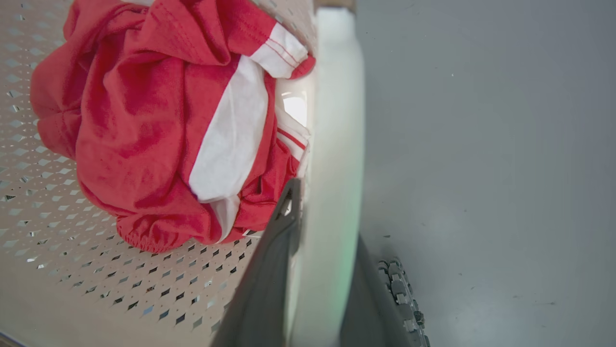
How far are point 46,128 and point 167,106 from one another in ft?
0.399

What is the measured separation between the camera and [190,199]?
0.646ft

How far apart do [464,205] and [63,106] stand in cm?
54.5

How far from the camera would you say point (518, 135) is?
1.240 feet

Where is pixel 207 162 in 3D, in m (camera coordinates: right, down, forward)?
(-0.080, -0.006, 0.195)

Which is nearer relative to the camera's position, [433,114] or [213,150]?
[213,150]

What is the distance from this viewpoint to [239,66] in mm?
190

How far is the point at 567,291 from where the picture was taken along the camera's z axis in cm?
39.6

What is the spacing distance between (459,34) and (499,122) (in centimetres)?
15.6

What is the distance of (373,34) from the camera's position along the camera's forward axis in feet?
1.321

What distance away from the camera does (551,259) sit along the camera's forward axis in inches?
15.47

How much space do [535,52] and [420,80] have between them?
17.6cm

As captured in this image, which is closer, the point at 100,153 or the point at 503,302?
the point at 100,153

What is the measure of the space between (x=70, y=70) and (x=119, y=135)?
0.247 feet

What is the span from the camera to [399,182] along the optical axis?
0.436 metres

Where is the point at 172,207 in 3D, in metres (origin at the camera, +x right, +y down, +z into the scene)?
(-0.108, 0.031, 0.192)

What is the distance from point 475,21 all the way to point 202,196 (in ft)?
1.540

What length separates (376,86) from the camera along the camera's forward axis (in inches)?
16.45

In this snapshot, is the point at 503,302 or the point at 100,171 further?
the point at 503,302

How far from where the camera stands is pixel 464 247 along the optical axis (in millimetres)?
427

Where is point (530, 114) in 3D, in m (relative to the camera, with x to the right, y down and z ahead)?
(0.363, -0.089, 0.370)
